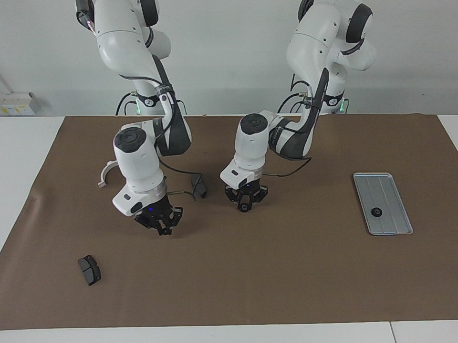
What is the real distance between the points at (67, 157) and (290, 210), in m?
0.846
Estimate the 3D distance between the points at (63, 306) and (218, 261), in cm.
43.5
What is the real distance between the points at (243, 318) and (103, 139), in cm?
84.1
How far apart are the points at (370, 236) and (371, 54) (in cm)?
66.7
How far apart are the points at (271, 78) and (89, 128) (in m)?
1.117
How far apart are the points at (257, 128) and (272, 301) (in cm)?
47.9
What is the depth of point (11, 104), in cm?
184.0
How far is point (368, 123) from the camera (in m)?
1.225
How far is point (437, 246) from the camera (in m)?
0.923
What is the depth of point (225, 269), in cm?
86.3
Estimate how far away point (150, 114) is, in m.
1.333
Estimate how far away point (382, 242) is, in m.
0.922
